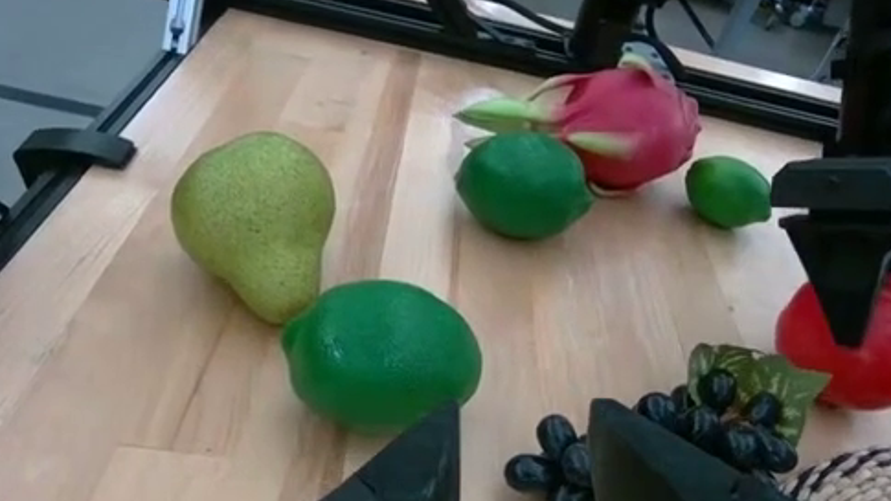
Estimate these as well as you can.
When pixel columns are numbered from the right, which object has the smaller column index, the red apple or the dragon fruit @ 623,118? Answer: the red apple
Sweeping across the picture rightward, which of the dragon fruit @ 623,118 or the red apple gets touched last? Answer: the red apple
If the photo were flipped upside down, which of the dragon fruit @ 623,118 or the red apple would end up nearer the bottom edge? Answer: the dragon fruit
